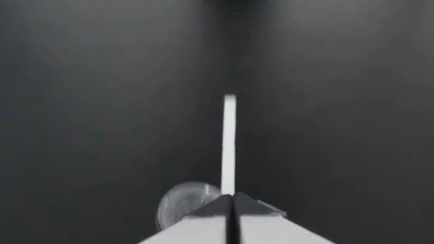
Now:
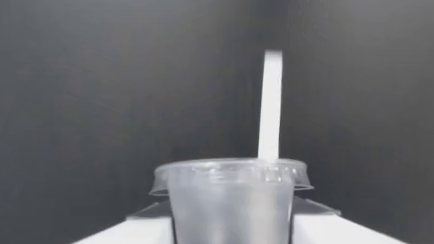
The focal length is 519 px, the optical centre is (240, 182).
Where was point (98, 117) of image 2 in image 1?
[123, 125]
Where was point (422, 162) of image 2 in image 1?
[321, 142]
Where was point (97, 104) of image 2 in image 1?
[122, 118]
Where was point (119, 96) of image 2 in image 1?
[135, 112]
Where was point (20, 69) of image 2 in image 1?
[71, 99]
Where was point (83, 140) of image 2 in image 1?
[116, 140]
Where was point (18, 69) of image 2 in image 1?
[69, 99]
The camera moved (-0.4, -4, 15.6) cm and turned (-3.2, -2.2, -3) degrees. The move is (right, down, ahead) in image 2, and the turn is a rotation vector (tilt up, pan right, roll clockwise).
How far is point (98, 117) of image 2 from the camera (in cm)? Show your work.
Match in image 1: (123, 125)
Lens distortion: small
Without the rotation = (123, 125) rotated by (3.2, 2.2, 3) degrees = (147, 90)
Disparity in x = 147 − 98 = 49 px
Pixels from centre = 147 − 240 = -93 px
Depth = (focal length × move right − pixels from centre × move ahead) ÷ disparity = (519 × (-0.4) − (-93) × 15.6) ÷ 49 = (-207.6 − (-1450.8)) ÷ 49 = 1243.2 ÷ 49 = 25.4 cm
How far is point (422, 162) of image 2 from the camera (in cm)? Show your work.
Match in image 1: (321, 142)
Lens distortion: small
Without the rotation = (321, 142) rotated by (3.2, 2.2, 3) degrees = (345, 117)
Disparity in x = 345 − 422 = -77 px
Pixels from centre = 345 − 240 = 105 px
Depth = (focal length × move right − pixels from centre × move ahead) ÷ disparity = (519 × (-0.4) − 105 × 15.6) ÷ (-77) = (-207.6 − 1638) ÷ (-77) = -1845.6 ÷ (-77) = 24.0 cm
